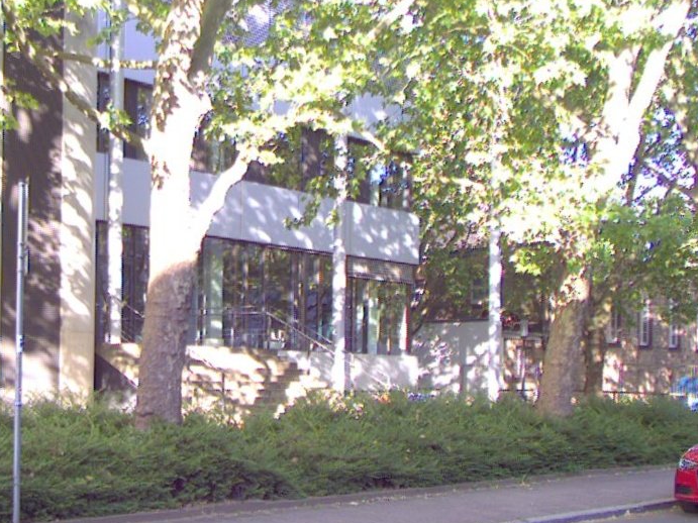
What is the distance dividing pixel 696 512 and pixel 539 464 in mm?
3123

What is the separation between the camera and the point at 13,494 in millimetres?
8905

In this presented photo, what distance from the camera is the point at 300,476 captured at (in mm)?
12252

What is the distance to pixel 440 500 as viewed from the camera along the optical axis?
504 inches

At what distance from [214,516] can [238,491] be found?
100 centimetres

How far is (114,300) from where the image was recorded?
20.9 m

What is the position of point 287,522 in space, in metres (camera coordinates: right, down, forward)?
(-0.63, 2.61, 10.33)

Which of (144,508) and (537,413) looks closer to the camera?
(144,508)

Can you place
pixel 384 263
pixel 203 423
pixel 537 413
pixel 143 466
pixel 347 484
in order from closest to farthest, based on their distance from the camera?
pixel 143 466
pixel 203 423
pixel 347 484
pixel 537 413
pixel 384 263

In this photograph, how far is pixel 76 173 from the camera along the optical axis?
1931 cm

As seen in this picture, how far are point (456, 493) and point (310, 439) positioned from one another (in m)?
2.19

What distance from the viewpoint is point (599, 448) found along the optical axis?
17433 millimetres

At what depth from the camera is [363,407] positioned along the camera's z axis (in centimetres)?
1552

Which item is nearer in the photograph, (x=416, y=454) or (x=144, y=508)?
(x=144, y=508)

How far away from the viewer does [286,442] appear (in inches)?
507

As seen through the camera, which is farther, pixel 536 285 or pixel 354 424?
pixel 536 285

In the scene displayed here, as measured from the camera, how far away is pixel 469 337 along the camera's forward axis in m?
45.2

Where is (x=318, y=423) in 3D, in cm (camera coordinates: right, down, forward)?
(-43, 218, 1411)

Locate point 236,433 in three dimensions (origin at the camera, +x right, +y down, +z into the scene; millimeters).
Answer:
(-1330, 1982, 11915)

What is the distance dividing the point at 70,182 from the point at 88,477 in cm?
1060

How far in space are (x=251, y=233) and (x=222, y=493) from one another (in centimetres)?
1902

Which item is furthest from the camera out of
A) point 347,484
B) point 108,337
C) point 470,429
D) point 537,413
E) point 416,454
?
point 108,337

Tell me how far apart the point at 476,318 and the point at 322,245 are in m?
14.5
